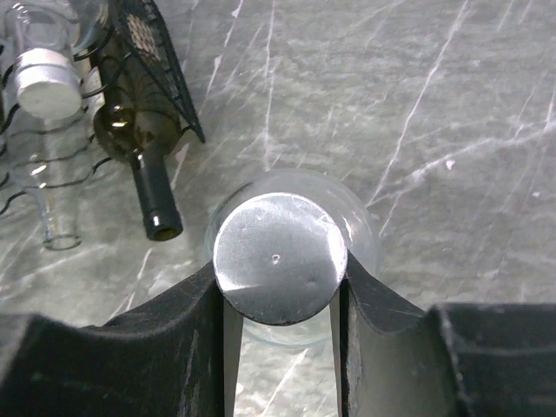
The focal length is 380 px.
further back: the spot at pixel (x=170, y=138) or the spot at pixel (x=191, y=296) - the spot at pixel (x=170, y=138)
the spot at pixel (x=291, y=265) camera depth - 0.099 m
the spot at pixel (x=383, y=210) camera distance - 0.333 m
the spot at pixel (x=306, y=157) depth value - 0.366 m
